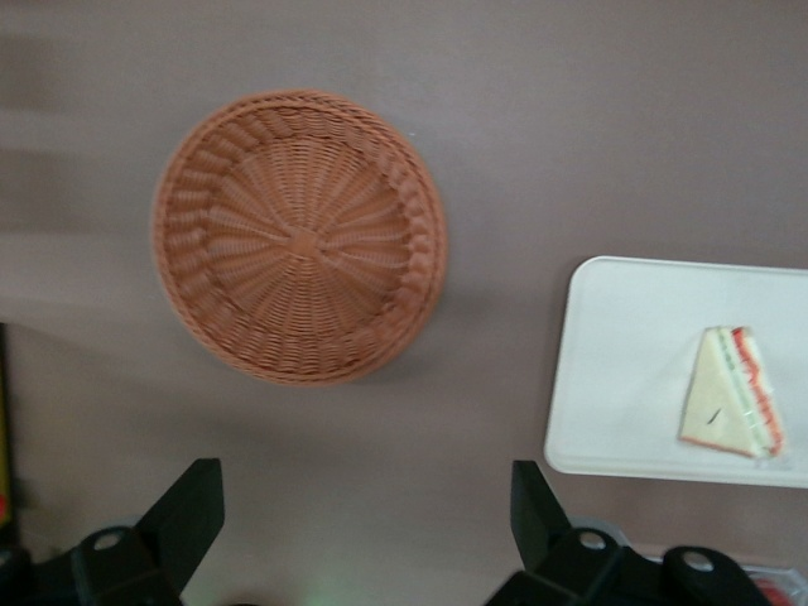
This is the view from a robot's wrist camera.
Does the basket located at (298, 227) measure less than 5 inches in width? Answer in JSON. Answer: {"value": false}
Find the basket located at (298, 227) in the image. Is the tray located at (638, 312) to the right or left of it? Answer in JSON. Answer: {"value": "right"}
